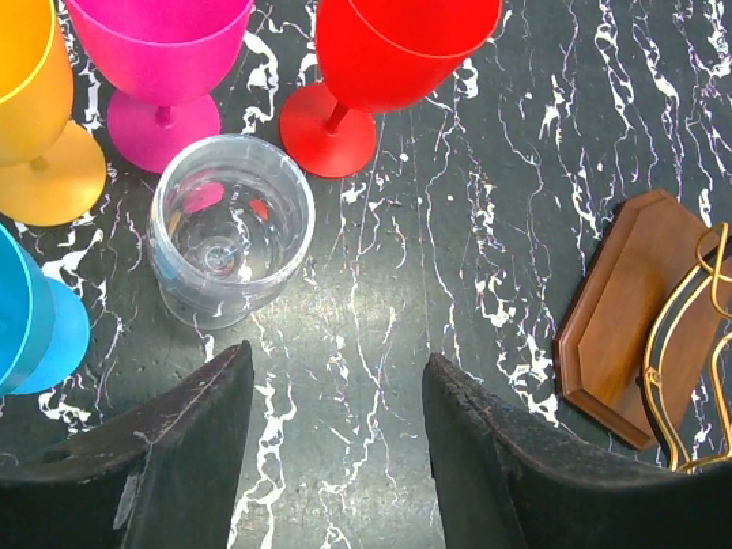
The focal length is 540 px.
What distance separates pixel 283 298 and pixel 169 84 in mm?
170

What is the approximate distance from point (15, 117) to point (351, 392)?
263 millimetres

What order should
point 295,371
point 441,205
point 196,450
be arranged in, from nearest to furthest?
point 196,450
point 295,371
point 441,205

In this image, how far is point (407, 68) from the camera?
25.5 cm

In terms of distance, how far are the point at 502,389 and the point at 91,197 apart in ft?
1.076

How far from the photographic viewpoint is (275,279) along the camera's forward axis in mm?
194

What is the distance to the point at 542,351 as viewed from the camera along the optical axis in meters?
0.437

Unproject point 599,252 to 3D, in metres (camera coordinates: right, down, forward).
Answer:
(0.200, -0.019, 0.468)

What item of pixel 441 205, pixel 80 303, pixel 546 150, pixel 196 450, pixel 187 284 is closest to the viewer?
pixel 196 450

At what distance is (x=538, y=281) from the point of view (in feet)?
1.461

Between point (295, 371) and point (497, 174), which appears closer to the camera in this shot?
point (295, 371)

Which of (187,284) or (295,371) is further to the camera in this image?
(295,371)

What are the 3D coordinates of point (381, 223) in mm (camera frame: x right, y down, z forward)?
(11, -38, 407)

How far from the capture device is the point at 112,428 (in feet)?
0.280

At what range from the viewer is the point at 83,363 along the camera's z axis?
1.068ft

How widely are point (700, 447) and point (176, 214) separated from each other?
0.489 metres

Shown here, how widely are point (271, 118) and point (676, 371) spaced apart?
391 millimetres

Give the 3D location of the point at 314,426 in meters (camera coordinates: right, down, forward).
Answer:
(-0.036, 0.106, 0.367)

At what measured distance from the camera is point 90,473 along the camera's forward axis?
5.9cm

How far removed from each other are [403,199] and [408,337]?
107 mm

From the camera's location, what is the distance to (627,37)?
52.1 centimetres

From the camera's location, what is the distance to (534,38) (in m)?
0.483

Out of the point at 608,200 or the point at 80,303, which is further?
the point at 608,200
